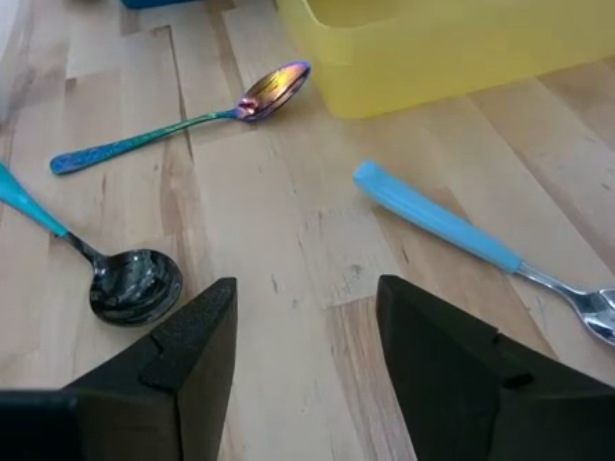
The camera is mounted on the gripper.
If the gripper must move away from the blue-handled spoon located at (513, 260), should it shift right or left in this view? left
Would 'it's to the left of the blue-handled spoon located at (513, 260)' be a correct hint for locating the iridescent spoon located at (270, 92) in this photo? yes
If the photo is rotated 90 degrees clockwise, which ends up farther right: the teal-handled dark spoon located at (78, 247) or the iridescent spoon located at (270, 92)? the iridescent spoon
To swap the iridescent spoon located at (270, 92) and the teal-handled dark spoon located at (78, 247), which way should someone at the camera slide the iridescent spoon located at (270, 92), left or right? left
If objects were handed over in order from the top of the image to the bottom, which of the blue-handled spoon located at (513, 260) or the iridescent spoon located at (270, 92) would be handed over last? the blue-handled spoon
